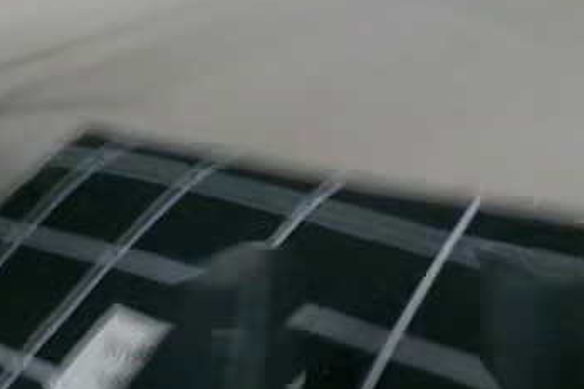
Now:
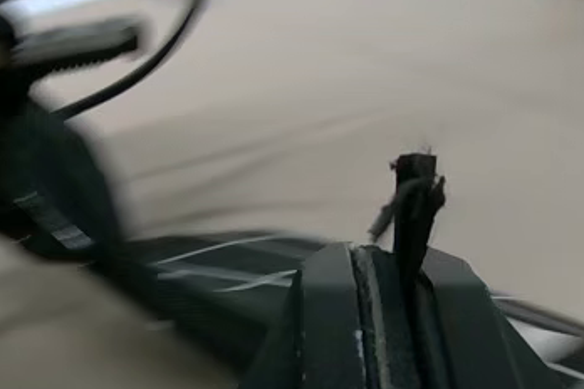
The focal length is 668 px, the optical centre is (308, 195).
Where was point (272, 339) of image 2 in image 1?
on the gripper
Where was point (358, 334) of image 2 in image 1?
on the gripper
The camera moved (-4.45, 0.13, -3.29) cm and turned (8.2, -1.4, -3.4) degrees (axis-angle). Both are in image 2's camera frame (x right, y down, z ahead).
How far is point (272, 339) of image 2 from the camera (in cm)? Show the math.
Match in image 1: it moves with the camera, so can't triangulate
Depth by eye ≈ 7.3 cm
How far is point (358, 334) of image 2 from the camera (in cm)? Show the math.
Match in image 1: it moves with the camera, so can't triangulate
Depth by eye ≈ 6.9 cm
